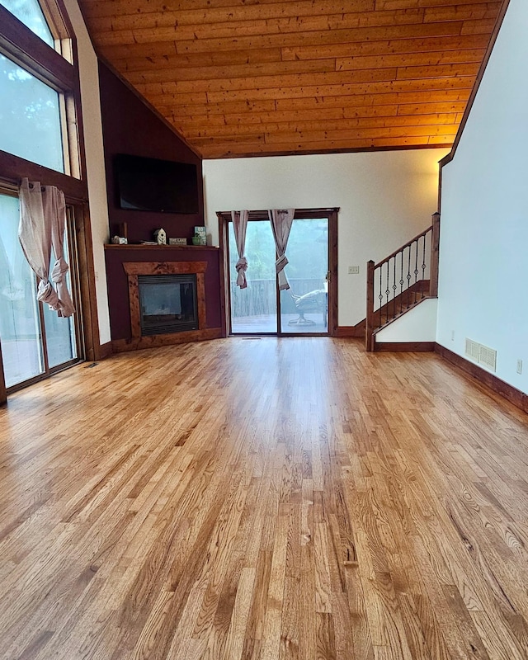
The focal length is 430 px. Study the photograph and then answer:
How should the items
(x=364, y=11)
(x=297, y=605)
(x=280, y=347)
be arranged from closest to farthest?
(x=297, y=605), (x=364, y=11), (x=280, y=347)

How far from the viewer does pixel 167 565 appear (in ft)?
5.90

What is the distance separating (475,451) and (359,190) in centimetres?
562

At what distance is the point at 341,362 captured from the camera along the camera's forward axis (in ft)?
18.3

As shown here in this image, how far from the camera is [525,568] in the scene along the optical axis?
1729mm

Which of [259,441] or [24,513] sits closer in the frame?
[24,513]

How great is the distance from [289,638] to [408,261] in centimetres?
658

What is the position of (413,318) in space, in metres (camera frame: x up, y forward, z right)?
(0.16, 6.07, 2.12)

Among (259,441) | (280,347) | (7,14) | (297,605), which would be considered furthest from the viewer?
(280,347)

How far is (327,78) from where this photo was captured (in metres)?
5.94

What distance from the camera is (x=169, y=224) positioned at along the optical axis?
714 centimetres

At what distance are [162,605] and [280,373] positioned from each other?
11.7 feet

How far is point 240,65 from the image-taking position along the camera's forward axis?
5770 millimetres

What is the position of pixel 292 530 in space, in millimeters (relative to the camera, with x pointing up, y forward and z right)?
(-939, 2014, 134)

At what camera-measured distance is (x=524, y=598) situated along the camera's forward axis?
1570 mm

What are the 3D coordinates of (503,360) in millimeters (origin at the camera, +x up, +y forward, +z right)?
(-284, 3932, 2197)

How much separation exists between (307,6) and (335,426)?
15.8ft

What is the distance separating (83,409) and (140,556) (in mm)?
2318

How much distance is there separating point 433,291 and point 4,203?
530 cm

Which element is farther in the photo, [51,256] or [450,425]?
[51,256]

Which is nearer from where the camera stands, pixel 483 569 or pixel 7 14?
pixel 483 569

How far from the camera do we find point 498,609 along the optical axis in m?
1.52

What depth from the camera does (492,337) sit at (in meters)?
4.16
